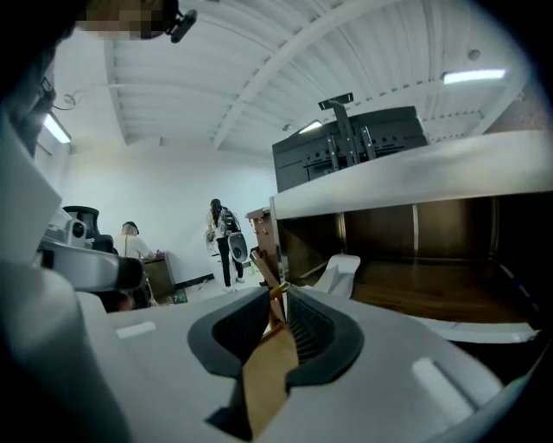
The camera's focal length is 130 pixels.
Is the surface at x=307, y=254 further away from the camera than the surface at x=241, y=146? Reply YES or NO.
NO
Which is closer to where the photo was taken from, the surface at x=246, y=192 or the surface at x=344, y=285?
the surface at x=344, y=285
How far into the scene is the surface at x=304, y=255, counting from the camera in cm?
approximately 49.1 centimeters
depth from camera for the surface at x=201, y=157
Answer in cm.
approximately 218.3 centimeters
Estimate how far from the lens the surface at x=279, y=148 is. Answer in cm.
approximately 100.6 centimeters
